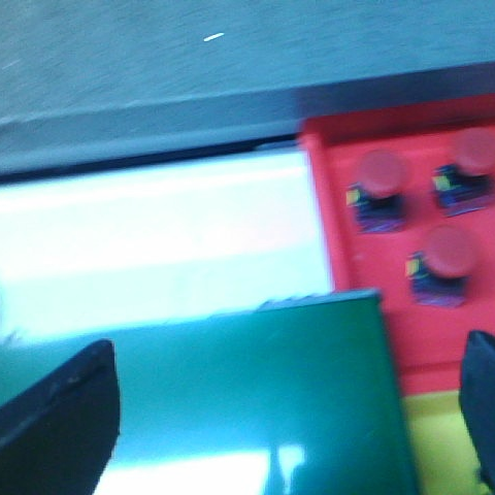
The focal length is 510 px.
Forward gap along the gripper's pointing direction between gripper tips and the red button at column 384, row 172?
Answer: ~25.7 cm
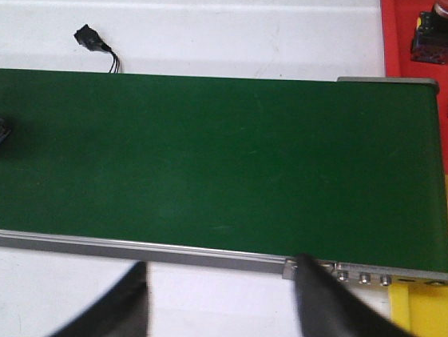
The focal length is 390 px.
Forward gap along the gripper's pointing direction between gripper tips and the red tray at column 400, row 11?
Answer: ~37.4 cm
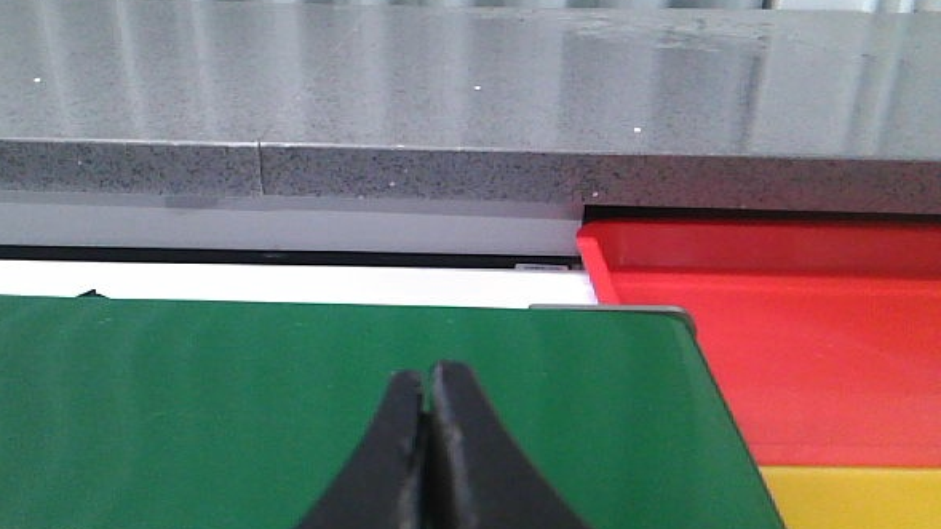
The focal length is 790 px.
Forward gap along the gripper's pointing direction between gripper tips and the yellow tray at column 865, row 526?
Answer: ~17.0 cm
